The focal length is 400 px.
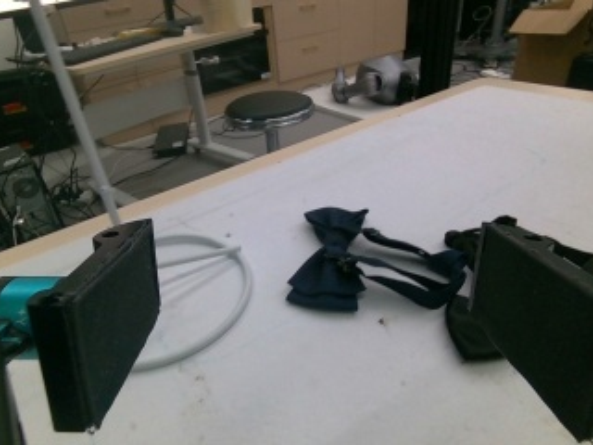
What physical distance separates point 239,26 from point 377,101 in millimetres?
1155

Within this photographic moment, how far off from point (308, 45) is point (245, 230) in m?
2.805

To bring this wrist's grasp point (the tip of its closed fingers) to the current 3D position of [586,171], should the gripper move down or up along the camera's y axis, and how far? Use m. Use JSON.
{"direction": "up", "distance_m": 0.056}

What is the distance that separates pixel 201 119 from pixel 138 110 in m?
0.332

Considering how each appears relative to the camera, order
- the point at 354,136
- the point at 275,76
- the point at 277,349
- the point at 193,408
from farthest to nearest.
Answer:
the point at 275,76
the point at 354,136
the point at 277,349
the point at 193,408

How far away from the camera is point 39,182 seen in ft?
4.608

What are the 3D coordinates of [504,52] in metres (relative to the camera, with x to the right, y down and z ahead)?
(1.559, -1.273, 3.086)

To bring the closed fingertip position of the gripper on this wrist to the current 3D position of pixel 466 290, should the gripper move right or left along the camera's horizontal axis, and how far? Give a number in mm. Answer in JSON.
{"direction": "right", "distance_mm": 108}

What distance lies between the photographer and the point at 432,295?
259 millimetres

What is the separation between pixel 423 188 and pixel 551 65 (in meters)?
2.039

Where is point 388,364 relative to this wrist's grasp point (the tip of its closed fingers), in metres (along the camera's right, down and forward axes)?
(0.048, 0.072, 0.114)

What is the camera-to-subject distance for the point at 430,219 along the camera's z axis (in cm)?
34.4

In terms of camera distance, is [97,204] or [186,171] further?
[186,171]

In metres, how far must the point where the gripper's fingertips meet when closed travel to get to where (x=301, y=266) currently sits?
0.173

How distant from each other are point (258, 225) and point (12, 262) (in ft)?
0.776

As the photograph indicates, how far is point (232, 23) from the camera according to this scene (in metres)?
1.509

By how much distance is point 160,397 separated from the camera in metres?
0.217

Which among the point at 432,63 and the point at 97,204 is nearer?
the point at 432,63

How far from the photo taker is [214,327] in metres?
0.259

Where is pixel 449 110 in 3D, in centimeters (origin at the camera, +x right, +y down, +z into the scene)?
(20.8, -15.4, 56.1)

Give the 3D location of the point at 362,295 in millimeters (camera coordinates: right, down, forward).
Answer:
(44, 49, 274)

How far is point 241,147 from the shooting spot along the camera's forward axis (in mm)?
2097

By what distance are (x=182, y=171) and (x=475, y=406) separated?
6.347 feet

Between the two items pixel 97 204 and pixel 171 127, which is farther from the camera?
pixel 171 127

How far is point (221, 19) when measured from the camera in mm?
1484

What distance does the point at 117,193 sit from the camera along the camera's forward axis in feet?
5.636

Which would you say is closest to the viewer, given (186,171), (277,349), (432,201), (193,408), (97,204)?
(193,408)
